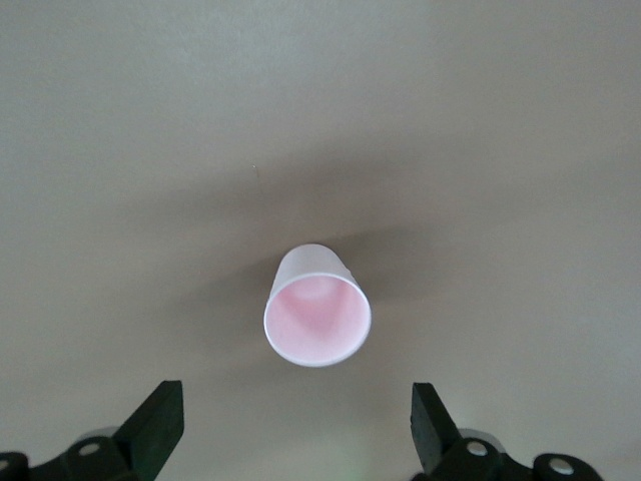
Q: Has the spot at pixel <131, 406> got more than 20 centimetres of space between it and the camera?
1: No 2: Yes
A: 2
Q: Has the spot at pixel <87, 460> got more than 4 centimetres of space between it and the camera?
1: No 2: Yes
A: 2
Q: Has the spot at pixel <528, 319> got more than 80 centimetres of space between it and the camera?
1: Yes 2: No
A: 2
Q: Has the spot at pixel <385, 338> got more than 30 centimetres of space between it and the camera?
1: Yes 2: No
A: 1
